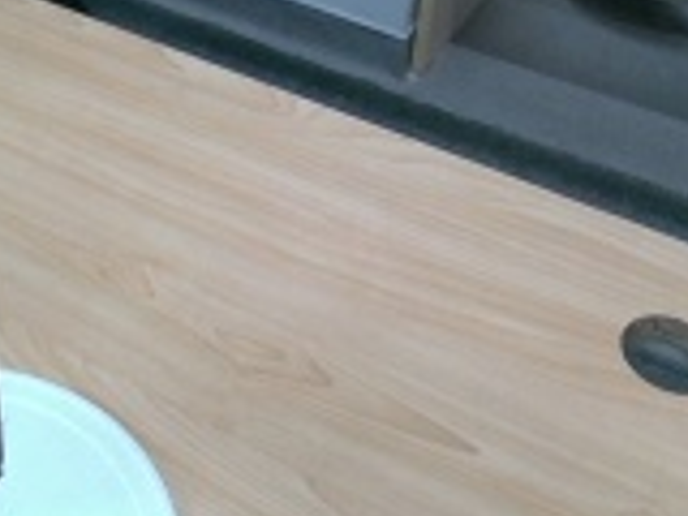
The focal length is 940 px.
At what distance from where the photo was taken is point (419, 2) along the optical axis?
159.9 centimetres

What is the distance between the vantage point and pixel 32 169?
51.5 cm

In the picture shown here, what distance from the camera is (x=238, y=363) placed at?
0.432 meters

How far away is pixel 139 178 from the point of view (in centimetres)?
51.9

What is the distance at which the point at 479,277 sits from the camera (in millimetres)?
488

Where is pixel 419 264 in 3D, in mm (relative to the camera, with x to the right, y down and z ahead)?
(39, 3, 491)

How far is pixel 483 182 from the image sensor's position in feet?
1.779

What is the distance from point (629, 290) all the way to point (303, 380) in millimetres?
183

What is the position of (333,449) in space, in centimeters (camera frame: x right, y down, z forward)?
(-0.5, 8.2, 40.4)

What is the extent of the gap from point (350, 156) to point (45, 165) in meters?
0.174

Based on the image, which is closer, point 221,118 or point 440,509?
point 440,509

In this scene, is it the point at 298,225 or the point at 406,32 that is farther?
the point at 406,32

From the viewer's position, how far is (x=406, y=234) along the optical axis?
0.506m

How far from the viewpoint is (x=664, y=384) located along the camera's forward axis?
1.471ft

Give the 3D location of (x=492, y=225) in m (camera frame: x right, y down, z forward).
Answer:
(0.081, -0.018, 0.516)

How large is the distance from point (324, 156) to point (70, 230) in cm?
15.2

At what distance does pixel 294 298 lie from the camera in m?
0.464

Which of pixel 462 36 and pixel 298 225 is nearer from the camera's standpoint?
pixel 298 225

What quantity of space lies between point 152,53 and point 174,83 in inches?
1.46

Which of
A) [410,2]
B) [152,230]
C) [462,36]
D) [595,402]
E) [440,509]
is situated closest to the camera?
[440,509]

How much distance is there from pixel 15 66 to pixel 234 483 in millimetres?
335

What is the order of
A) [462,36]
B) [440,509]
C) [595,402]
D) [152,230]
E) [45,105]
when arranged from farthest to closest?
1. [462,36]
2. [45,105]
3. [152,230]
4. [595,402]
5. [440,509]

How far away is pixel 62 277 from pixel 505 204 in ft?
0.803
